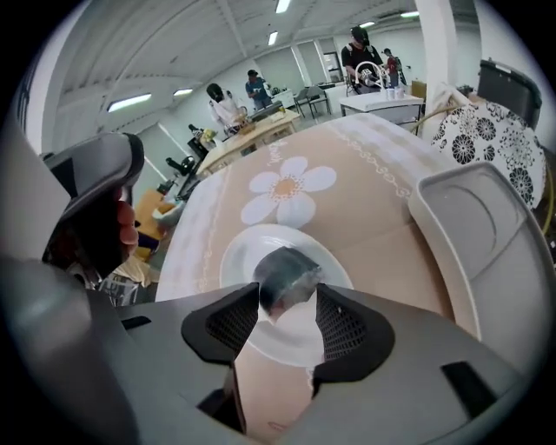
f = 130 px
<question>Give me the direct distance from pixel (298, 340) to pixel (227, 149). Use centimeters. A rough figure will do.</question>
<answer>I'd say 172 cm.</answer>
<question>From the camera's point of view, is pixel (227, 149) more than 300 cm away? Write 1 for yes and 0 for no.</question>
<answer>0</answer>
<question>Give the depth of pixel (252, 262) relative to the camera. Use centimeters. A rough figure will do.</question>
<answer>The depth is 15 cm.</answer>
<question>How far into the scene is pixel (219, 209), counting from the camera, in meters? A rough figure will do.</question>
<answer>Maybe 0.26 m.</answer>
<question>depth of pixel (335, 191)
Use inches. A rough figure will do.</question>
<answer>Depth: 7 in.</answer>
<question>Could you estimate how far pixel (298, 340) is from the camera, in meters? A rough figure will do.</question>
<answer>Pixel (298, 340) sits about 0.09 m away.</answer>
